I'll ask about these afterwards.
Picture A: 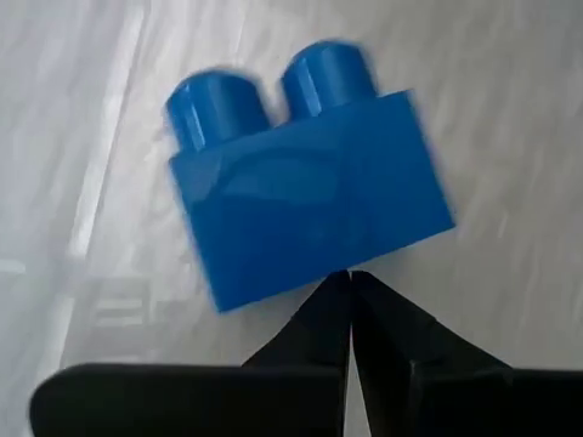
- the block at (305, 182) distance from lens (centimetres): 8.6
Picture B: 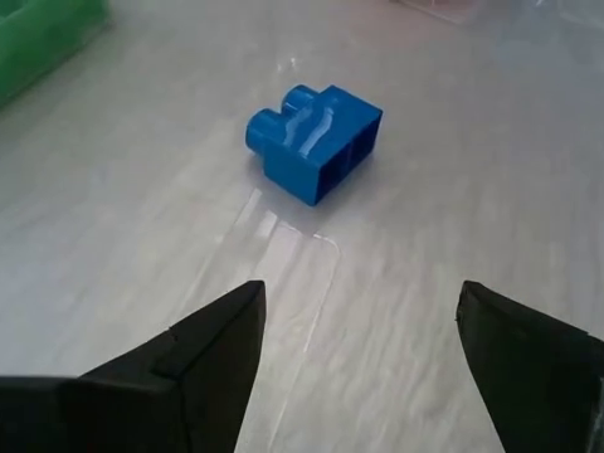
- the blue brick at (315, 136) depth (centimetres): 21.5
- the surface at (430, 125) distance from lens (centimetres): 27.5
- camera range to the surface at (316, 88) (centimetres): 29.1
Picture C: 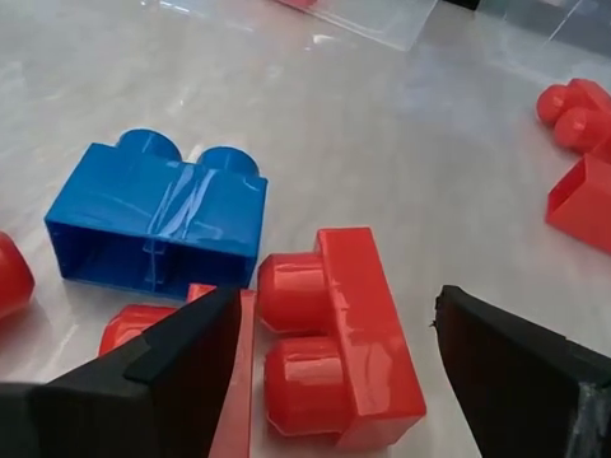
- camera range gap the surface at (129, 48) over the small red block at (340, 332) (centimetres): 12.0
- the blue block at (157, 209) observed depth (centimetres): 12.5
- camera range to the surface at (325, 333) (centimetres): 12.4
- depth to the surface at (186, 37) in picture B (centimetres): 31.9
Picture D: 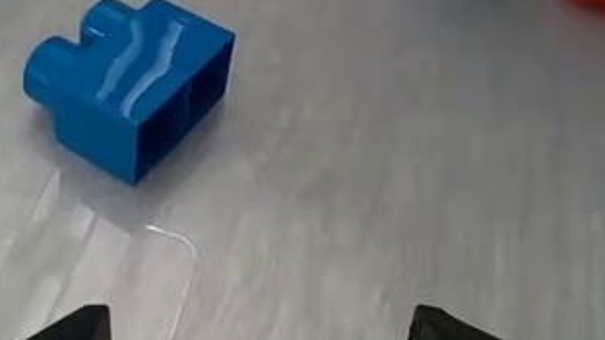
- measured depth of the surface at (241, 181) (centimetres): 23.2
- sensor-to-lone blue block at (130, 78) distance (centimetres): 21.0
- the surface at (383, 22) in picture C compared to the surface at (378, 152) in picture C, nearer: surface at (378, 152) in picture C
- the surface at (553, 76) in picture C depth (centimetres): 37.0
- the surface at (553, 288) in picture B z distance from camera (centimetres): 20.4
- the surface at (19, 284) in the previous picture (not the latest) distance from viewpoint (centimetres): 10.9
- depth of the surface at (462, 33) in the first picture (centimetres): 13.8
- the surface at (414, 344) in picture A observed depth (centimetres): 6.4
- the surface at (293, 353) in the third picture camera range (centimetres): 11.0
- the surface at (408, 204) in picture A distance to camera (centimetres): 8.8
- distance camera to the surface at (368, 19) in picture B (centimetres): 35.5
